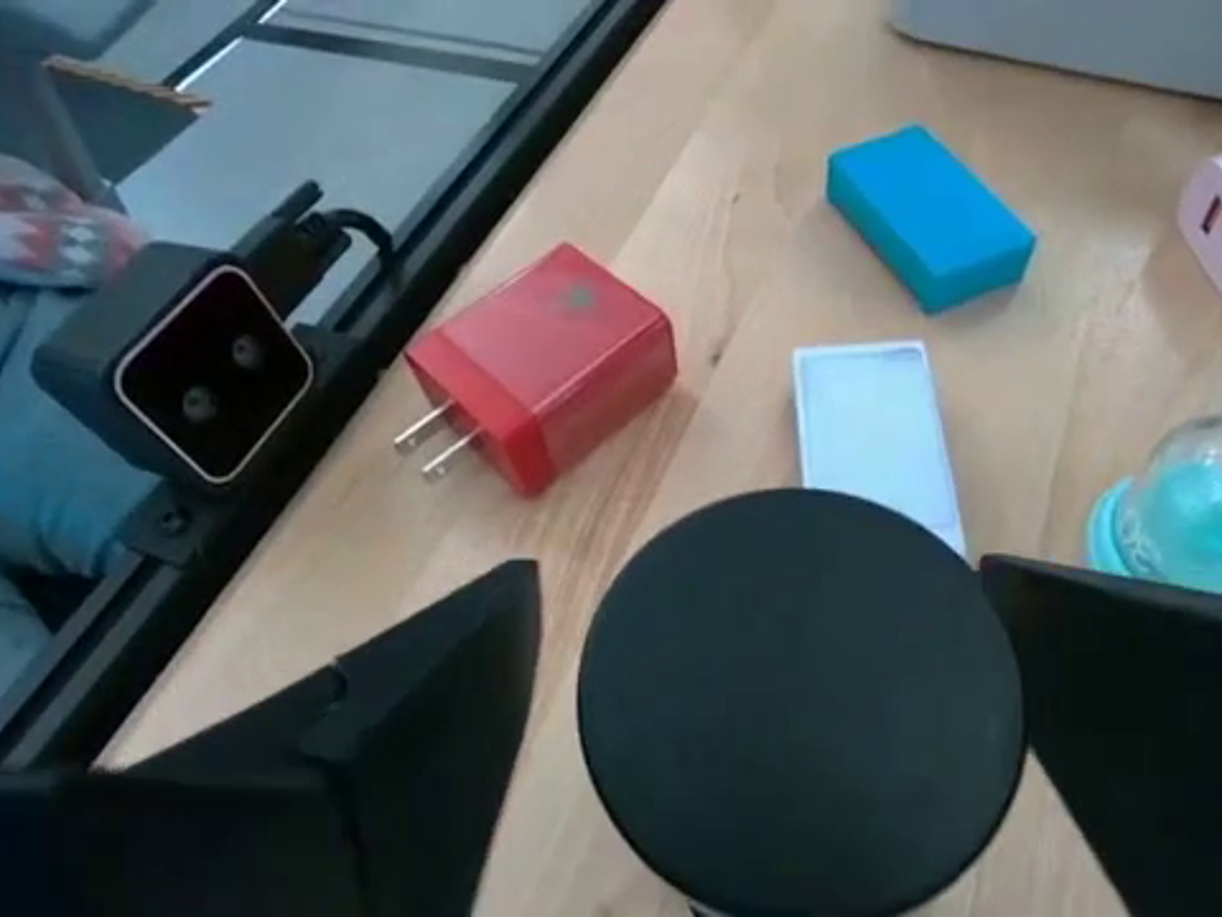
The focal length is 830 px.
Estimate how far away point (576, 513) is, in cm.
21.5
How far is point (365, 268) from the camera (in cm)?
26.9
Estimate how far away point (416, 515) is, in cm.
21.9
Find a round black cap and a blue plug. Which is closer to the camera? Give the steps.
Round black cap: at (800, 704), depth ≈ 7.9 cm
Blue plug: at (945, 238), depth ≈ 23.9 cm
Depths: 7.9 < 23.9
Closer: round black cap
